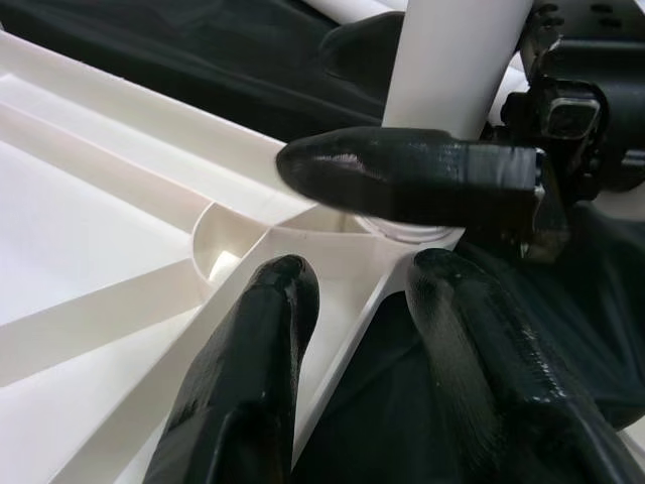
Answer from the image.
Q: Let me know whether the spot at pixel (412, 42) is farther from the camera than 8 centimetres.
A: Yes.
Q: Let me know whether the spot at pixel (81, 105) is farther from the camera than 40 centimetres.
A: No.
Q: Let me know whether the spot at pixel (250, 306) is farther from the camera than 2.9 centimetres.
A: Yes.
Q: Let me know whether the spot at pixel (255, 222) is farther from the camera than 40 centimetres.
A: No.
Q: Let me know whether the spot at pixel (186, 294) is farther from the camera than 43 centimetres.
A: No.
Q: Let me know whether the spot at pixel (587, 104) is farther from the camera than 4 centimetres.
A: Yes.
